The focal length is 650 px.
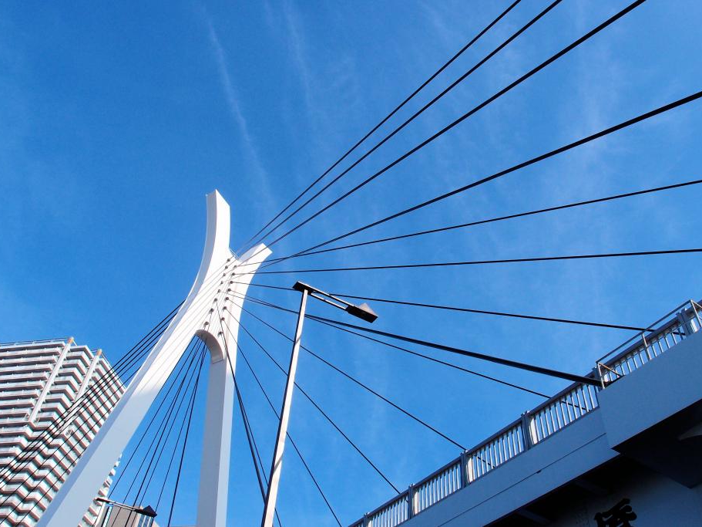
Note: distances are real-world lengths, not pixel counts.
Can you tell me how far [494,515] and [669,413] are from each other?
446cm

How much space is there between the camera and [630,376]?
32.7 feet

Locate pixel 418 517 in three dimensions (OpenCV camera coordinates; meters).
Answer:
(1.49, 5.66, 14.39)

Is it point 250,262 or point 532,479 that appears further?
point 250,262

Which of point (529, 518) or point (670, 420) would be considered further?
point (529, 518)

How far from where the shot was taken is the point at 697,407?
899 centimetres

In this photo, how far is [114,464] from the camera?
1085cm

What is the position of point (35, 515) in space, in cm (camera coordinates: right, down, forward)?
(-3856, 3083, 7958)

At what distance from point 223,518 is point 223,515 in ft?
0.25

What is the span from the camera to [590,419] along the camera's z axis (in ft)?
36.1

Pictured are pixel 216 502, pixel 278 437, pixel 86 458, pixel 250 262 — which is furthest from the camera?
pixel 250 262

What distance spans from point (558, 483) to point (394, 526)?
17.8 feet

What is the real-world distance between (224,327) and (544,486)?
25.5 feet

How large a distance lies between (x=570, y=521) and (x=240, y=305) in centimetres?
862

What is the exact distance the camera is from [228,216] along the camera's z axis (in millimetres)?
16956

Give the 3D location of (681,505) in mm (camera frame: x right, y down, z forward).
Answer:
(5005, 3653, 9708)

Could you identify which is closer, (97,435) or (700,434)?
(700,434)

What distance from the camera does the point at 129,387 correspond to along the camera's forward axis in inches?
473

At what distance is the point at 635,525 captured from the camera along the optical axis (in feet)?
33.8

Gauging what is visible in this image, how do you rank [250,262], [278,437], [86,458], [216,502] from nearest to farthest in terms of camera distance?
1. [278,437]
2. [86,458]
3. [216,502]
4. [250,262]

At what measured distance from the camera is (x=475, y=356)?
876 centimetres

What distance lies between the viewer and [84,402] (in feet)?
49.8

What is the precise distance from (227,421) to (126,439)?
2.66 m
